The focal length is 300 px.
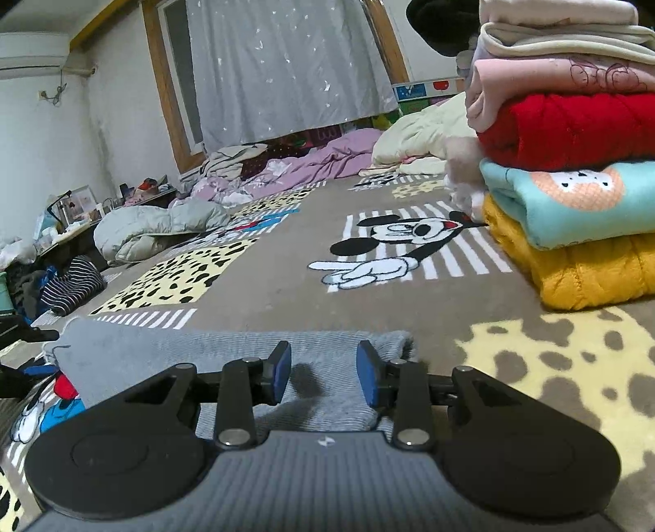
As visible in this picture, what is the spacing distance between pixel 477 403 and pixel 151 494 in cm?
7.4

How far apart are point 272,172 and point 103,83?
1849 mm

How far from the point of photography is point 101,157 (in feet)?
5.84

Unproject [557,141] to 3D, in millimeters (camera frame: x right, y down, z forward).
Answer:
(141, -81, 130)

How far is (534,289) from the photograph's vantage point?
19.5cm

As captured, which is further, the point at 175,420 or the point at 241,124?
the point at 241,124

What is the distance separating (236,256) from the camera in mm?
499

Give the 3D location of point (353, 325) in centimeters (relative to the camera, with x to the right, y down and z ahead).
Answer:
(2.2, 3.7, 22.7)

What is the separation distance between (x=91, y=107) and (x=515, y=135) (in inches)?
109.84

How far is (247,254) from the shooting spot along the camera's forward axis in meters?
0.48

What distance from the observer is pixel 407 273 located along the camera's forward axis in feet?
0.92

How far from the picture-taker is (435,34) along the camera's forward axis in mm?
177

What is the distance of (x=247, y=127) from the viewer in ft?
4.99

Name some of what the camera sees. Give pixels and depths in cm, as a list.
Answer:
- dark striped garment (70, 287): 57.1 cm

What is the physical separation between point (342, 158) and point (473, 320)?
1.15 m

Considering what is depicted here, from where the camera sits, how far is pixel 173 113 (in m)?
1.62

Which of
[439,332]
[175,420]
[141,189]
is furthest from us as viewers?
[141,189]

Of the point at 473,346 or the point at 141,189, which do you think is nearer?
the point at 473,346
